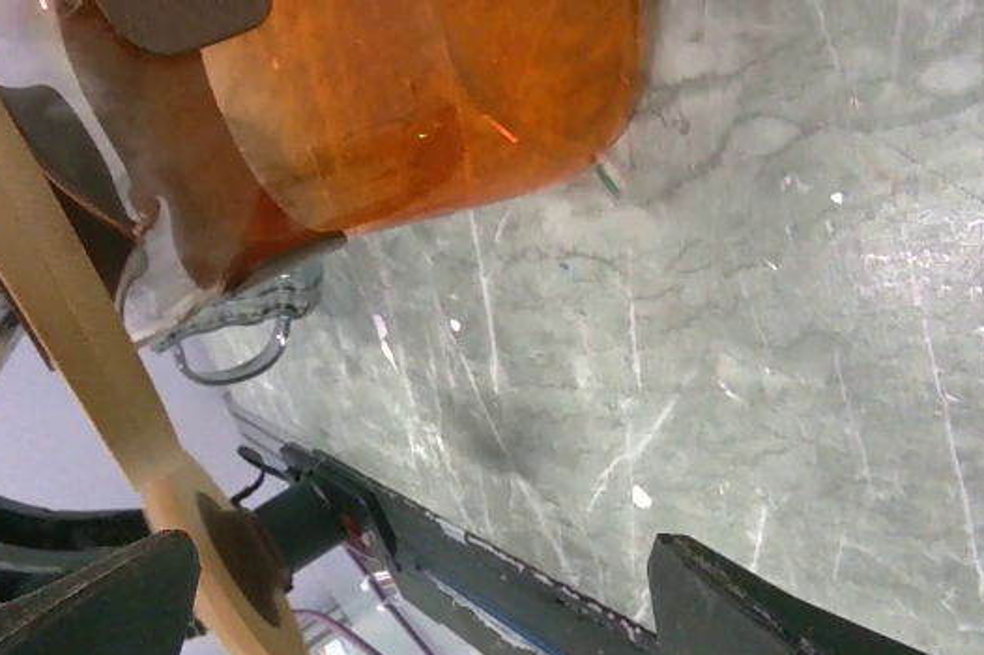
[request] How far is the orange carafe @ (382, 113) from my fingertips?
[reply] 3 in
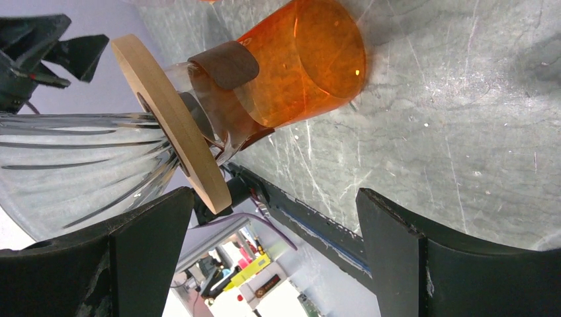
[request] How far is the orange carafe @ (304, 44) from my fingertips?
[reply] 4 in
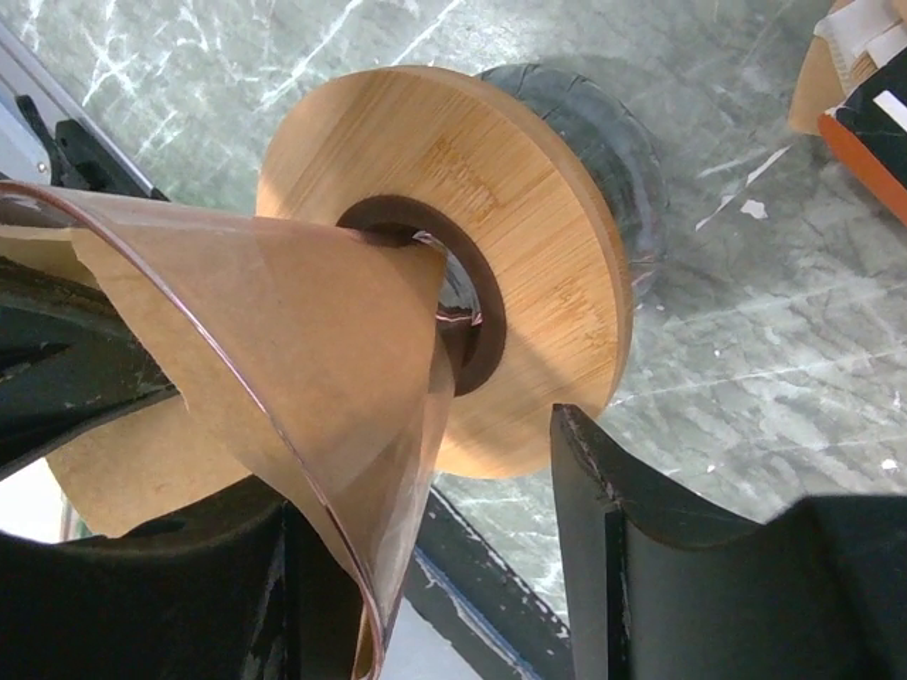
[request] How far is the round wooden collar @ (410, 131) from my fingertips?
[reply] 3 in
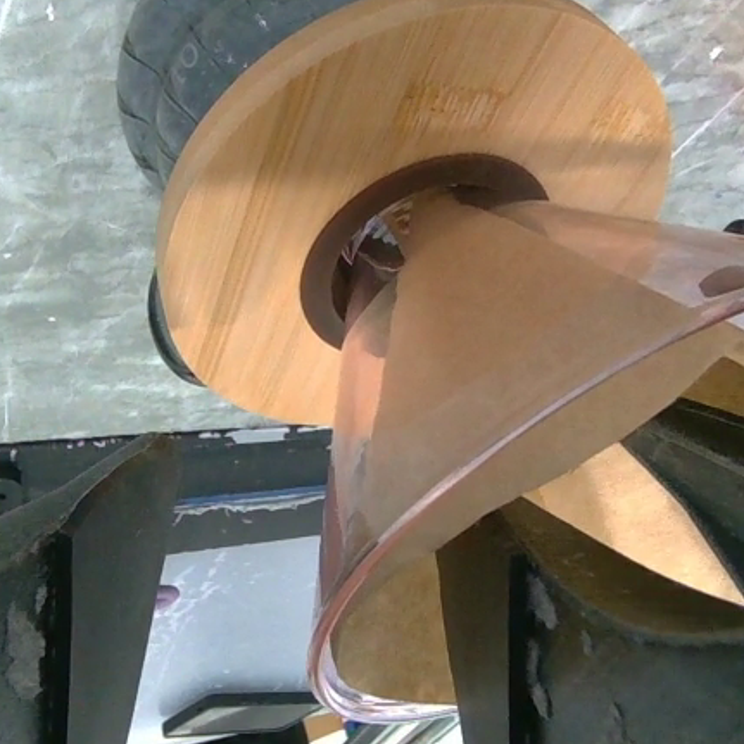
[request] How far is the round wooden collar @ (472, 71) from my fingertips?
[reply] 3 in
